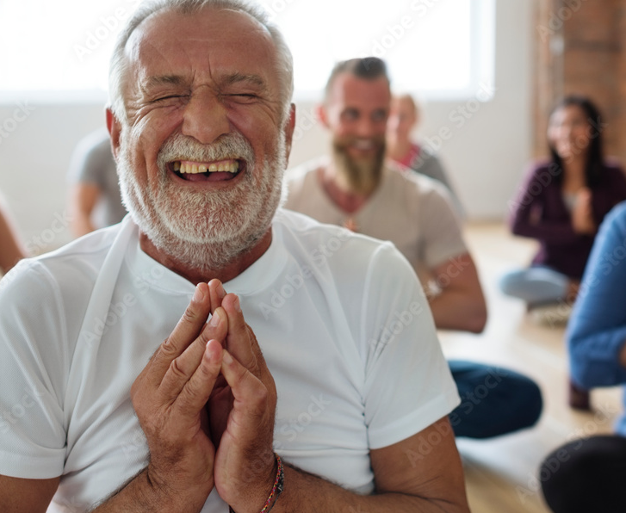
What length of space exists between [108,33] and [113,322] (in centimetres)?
605

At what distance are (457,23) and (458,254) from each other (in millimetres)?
6224

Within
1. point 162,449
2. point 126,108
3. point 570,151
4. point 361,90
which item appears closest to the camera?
point 162,449

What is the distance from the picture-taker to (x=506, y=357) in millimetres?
3667

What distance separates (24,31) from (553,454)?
249 inches

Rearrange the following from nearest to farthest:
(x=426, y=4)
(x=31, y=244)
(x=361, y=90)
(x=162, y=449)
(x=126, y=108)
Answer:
1. (x=162, y=449)
2. (x=126, y=108)
3. (x=361, y=90)
4. (x=31, y=244)
5. (x=426, y=4)

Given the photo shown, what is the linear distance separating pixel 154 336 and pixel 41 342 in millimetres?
163

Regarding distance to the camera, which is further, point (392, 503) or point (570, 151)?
point (570, 151)

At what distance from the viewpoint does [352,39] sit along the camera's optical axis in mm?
7371

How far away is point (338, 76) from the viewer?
250 centimetres

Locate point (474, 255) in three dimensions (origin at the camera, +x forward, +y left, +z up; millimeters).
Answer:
(6166, -1381, 11)

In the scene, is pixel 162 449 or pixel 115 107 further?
pixel 115 107

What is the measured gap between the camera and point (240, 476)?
1.02 meters

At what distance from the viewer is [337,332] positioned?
4.00 ft

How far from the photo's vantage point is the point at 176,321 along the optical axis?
120 cm

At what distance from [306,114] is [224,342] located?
6.54 metres

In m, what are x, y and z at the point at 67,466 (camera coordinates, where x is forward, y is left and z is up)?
(1.13, 0.37, -0.31)

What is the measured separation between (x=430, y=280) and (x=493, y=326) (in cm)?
175

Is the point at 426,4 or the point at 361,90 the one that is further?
the point at 426,4

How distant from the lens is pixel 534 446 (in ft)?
8.81

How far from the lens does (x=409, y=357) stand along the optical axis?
120 cm

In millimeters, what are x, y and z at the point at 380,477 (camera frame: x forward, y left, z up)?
(1194, -109, -356)

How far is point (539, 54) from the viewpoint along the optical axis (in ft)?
25.8
